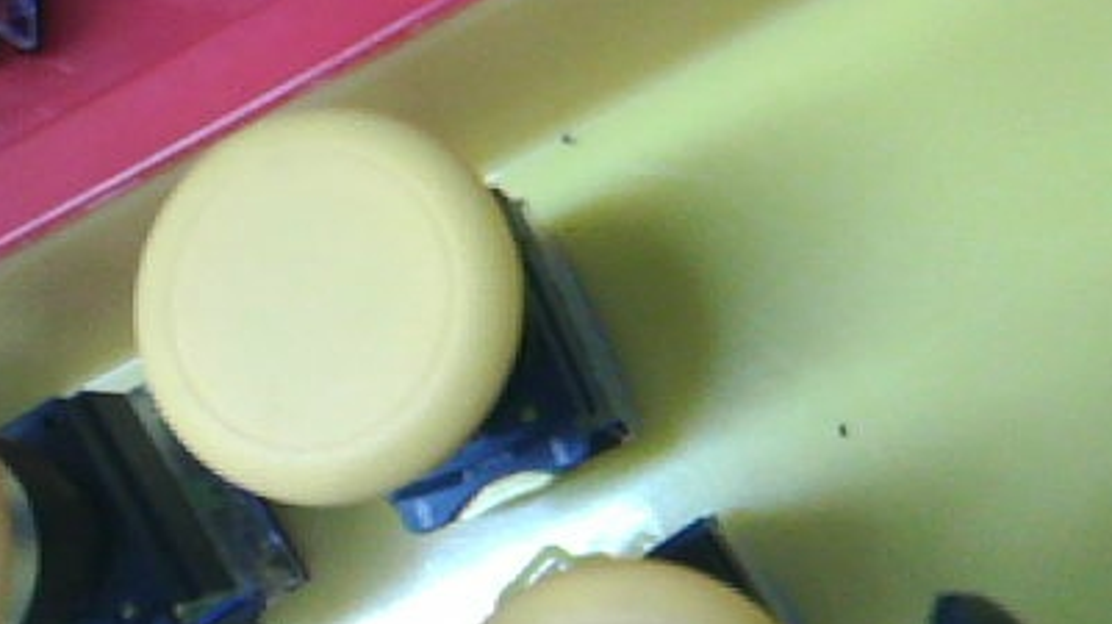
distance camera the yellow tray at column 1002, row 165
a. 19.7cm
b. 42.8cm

a

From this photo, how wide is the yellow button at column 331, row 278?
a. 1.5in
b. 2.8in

a

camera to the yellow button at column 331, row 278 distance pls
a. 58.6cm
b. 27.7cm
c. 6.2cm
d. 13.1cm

d

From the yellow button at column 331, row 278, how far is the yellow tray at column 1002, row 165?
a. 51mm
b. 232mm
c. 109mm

c

